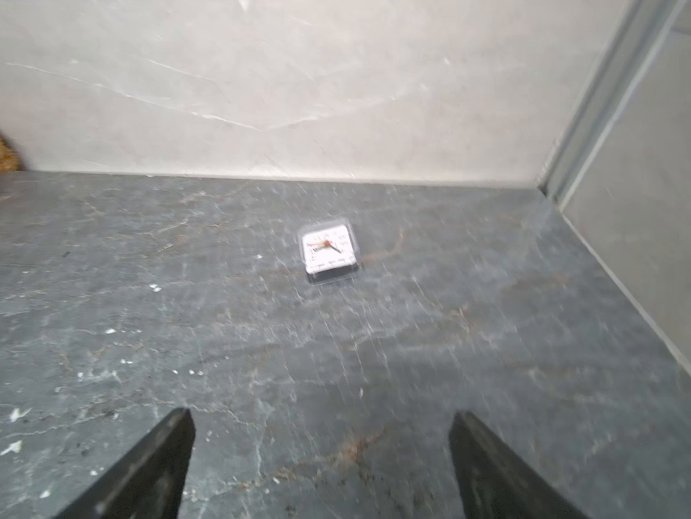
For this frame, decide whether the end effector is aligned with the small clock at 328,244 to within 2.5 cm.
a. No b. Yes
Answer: a.
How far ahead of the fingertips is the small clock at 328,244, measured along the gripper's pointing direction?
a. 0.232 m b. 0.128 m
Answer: a.
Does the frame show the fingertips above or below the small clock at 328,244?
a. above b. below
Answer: b.
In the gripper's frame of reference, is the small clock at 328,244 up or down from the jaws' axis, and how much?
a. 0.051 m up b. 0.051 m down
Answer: b.
